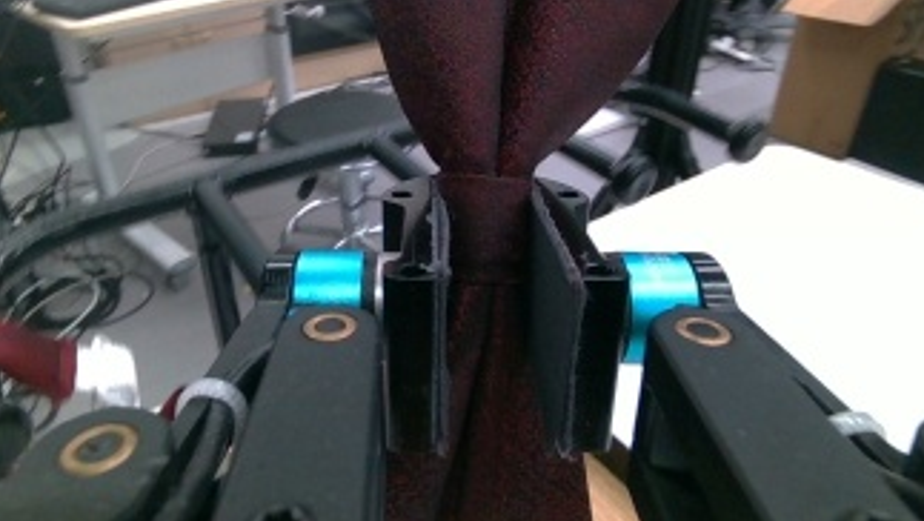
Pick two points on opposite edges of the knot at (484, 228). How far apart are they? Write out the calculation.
Actual size ≈ 1.6 cm
Opposite edges: (484, 176), (484, 281)
Apparent size = 281 − 176 = 105 px
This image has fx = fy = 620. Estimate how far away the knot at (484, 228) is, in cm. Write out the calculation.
Depth = focal length × actual size / apparent size = 620 × 1.6 / 105 = 9.4 cm
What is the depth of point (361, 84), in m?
2.734
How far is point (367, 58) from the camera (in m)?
2.717
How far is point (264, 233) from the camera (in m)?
1.663
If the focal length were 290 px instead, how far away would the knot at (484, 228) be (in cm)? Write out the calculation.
Depth = focal length × actual size / apparent size = 290 × 1.6 / 105 = 4.4 cm
